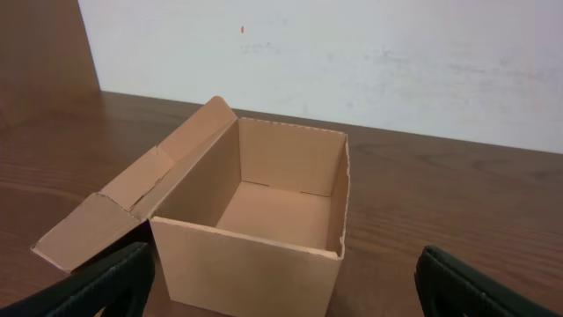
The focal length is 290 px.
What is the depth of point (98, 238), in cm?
19.9
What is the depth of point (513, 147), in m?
0.577
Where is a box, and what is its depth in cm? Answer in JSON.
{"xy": [235, 188], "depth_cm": 39.5}
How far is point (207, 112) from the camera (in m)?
0.378
